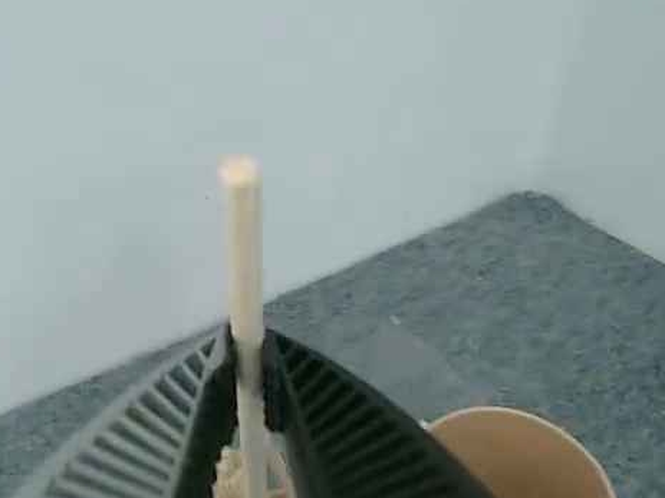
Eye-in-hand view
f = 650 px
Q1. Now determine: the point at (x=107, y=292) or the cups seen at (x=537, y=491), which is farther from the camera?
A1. point at (x=107, y=292)

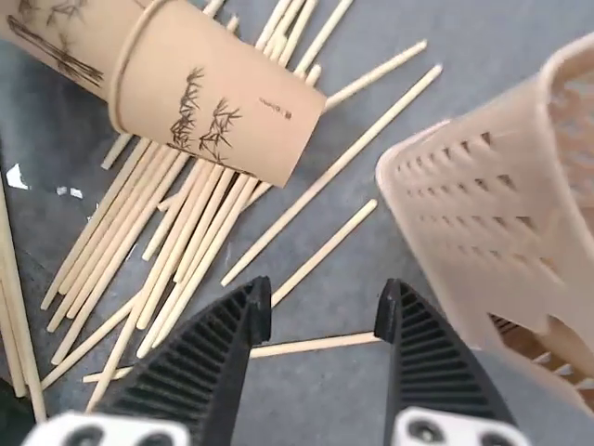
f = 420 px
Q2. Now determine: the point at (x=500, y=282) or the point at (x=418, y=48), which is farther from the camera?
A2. point at (x=418, y=48)

